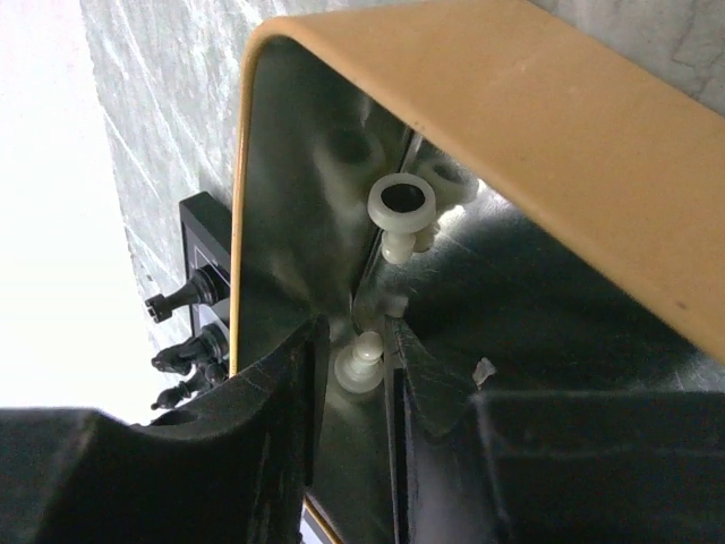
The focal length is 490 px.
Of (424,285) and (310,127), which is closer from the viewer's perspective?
(310,127)

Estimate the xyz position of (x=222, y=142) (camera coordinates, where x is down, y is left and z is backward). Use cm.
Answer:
(-5.0, 5.4, -19.2)

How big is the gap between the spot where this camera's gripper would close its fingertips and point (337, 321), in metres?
0.008

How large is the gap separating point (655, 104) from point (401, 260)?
70 mm

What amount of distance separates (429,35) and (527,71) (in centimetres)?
1.3

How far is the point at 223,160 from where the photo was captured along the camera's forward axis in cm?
19.7

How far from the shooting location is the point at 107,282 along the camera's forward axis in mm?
387

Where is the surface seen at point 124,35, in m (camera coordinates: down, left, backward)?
(-0.105, 0.106, -0.219)

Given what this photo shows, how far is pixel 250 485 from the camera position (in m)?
0.07

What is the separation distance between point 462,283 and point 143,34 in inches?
6.81

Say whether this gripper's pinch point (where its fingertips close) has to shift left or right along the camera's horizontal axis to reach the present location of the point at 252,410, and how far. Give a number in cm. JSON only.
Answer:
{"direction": "left", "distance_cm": 1.7}

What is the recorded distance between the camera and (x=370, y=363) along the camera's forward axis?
13.8 centimetres

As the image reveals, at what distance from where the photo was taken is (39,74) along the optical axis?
25.6cm

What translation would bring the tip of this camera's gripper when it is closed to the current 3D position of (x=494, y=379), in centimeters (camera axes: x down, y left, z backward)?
(0.9, -3.5, 2.6)

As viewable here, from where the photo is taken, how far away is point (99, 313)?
0.41 metres

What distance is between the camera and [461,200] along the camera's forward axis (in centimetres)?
11.0

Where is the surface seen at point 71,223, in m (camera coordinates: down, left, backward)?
(-0.032, 0.193, -0.331)

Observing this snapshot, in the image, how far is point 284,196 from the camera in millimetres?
94

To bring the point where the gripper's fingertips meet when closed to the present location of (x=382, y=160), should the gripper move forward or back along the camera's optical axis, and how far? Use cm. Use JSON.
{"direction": "back", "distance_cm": 3.7}

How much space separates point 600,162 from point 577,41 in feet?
0.12

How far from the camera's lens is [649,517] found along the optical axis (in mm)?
29

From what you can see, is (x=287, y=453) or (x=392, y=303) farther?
(x=392, y=303)

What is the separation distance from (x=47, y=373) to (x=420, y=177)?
42.1 centimetres

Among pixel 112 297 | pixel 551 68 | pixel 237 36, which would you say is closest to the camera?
pixel 551 68

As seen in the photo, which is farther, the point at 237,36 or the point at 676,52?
the point at 237,36

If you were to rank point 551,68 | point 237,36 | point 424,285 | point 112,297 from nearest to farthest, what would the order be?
point 551,68 → point 424,285 → point 237,36 → point 112,297

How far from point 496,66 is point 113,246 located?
36.4cm
